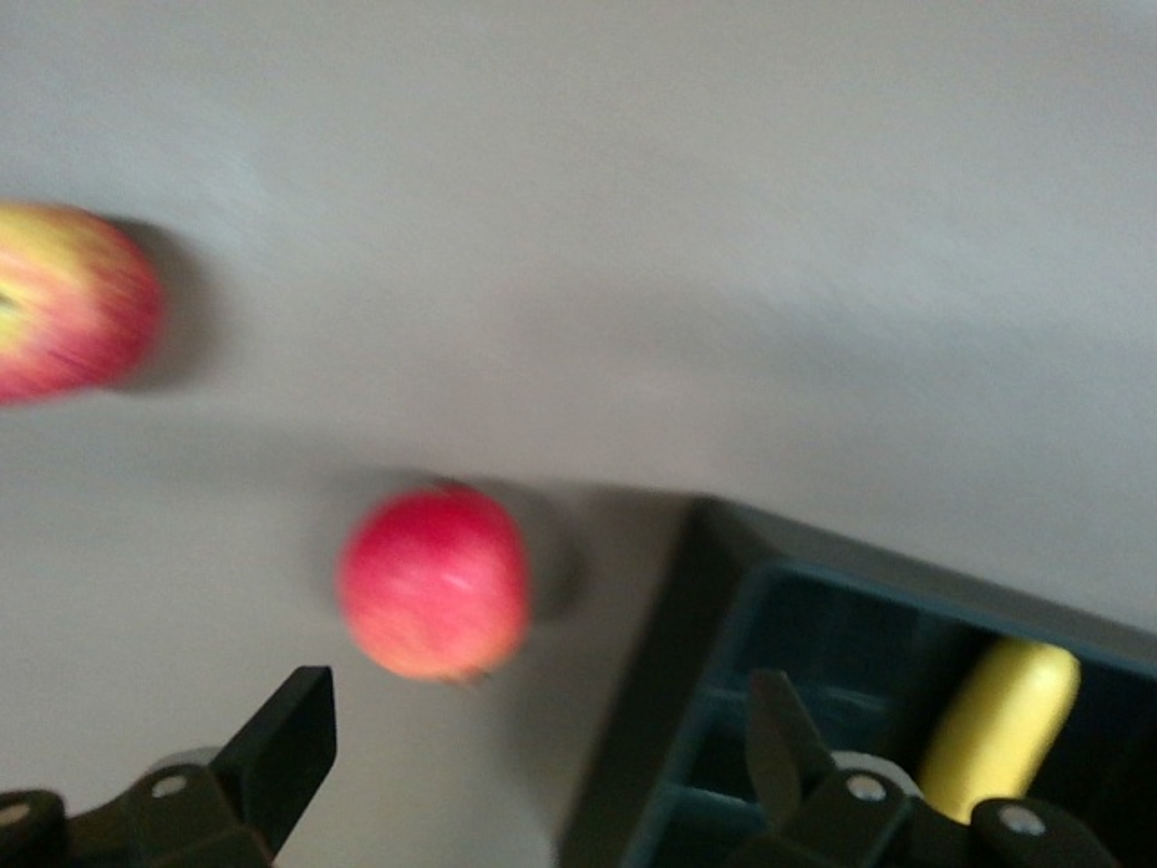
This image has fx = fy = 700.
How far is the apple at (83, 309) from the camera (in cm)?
25.3
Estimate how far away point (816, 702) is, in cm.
37.1
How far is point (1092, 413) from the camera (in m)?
0.346
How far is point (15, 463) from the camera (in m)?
0.303
